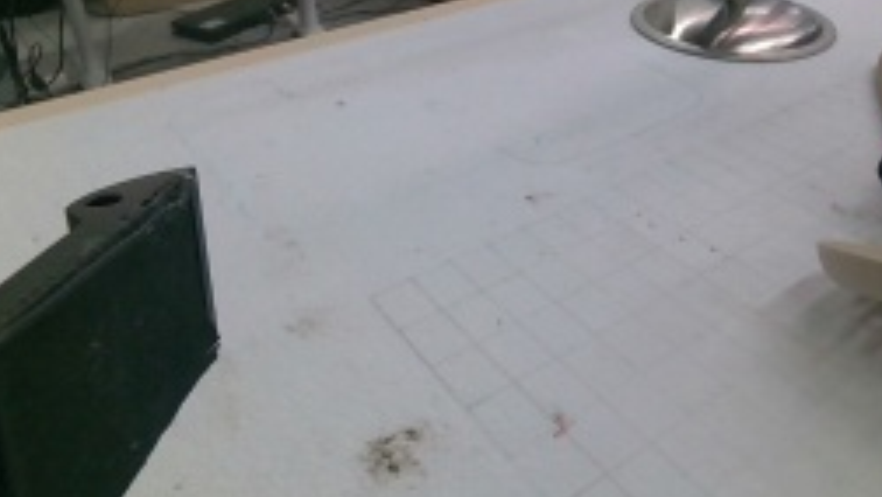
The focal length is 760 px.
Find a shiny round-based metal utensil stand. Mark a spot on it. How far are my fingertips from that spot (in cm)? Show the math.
Where the fingertips would meet: at (563, 203), depth ≈ 11.2 cm
Shiny round-based metal utensil stand: at (768, 29), depth ≈ 53.7 cm
Ahead = object depth − fingertip depth = 53.7 − 11.2 = 42.5 cm
Right of the fingertips ≈ 18.6 cm
Down from the fingertips ≈ -9.8 cm
Total distance = √(ahead² + right² + down²) = √(42.5² + 18.6² + (-9.8)²) = 47.4 cm
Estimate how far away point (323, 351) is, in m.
0.281
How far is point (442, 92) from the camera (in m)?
0.473
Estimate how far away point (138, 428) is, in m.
0.075
